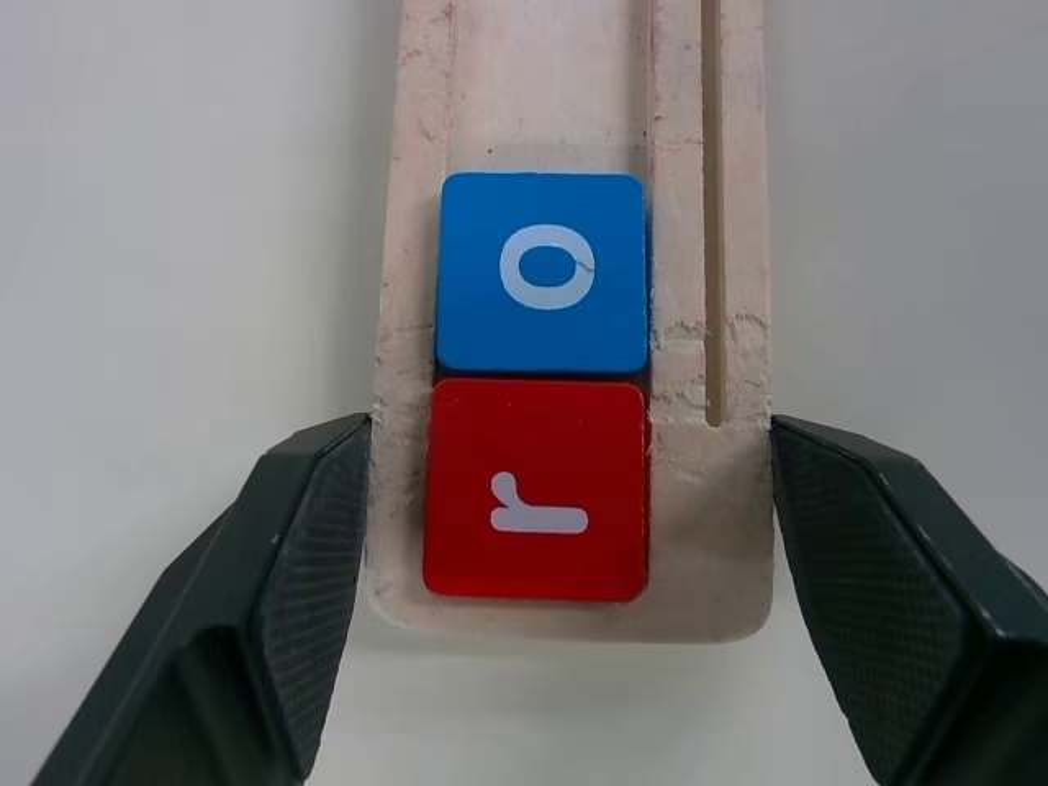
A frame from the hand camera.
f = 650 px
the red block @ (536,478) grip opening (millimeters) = 31
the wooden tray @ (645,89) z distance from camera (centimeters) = 10.9
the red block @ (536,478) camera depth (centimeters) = 9.2
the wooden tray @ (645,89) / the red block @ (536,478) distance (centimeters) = 6.9
